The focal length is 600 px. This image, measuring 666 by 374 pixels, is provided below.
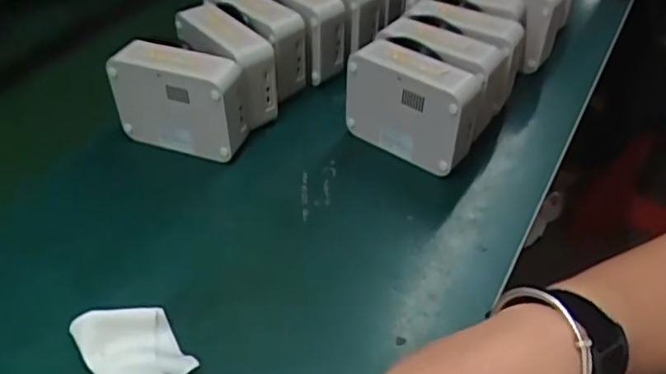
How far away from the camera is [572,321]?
11.54 inches

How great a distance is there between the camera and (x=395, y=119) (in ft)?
1.86

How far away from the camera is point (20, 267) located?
48.0 centimetres

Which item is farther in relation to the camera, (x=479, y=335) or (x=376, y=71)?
(x=376, y=71)

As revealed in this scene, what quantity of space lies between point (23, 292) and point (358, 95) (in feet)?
1.12

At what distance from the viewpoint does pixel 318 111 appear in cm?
65.8

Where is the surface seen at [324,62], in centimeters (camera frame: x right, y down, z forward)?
(-1.0, -13.8, 66.4)

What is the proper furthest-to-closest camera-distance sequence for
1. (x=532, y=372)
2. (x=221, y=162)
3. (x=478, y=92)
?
1. (x=221, y=162)
2. (x=478, y=92)
3. (x=532, y=372)

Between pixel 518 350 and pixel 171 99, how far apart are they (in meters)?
0.41

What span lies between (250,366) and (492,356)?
244 mm

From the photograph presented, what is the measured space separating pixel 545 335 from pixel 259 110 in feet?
1.30

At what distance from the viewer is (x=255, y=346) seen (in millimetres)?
484

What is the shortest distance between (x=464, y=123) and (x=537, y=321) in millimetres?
277

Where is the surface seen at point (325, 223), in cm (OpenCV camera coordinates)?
(-0.7, 3.5, 56.7)

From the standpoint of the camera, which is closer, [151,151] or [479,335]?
[479,335]

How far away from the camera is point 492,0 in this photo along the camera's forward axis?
0.65 metres

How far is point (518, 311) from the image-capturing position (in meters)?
0.31

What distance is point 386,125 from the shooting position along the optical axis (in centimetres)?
58.4

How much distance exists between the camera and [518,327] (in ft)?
0.97

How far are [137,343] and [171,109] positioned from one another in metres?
0.24

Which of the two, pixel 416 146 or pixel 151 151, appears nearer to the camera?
pixel 416 146

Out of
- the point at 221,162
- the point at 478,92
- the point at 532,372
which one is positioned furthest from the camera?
the point at 221,162

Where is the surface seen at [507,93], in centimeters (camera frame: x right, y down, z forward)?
(18.3, -9.8, 63.3)
